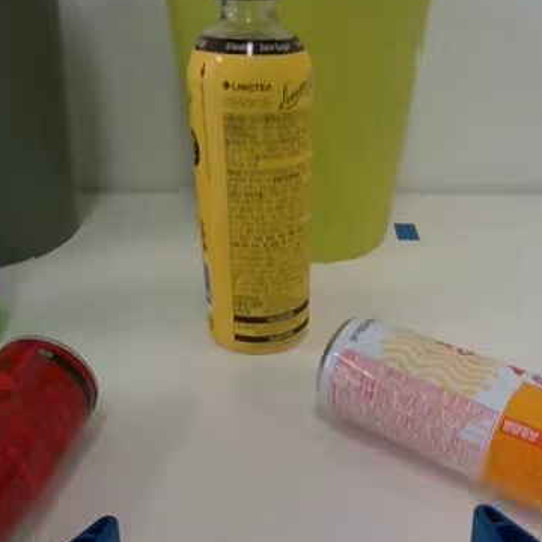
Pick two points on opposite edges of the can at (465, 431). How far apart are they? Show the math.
True size ~ 5.1 cm
Edges: (449, 469), (497, 362)
Apparent size = sqrt((497 - 449)**2 + (469 - 362)**2) = 117 px
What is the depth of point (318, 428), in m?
0.301
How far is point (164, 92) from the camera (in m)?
0.548
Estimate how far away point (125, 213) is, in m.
0.553
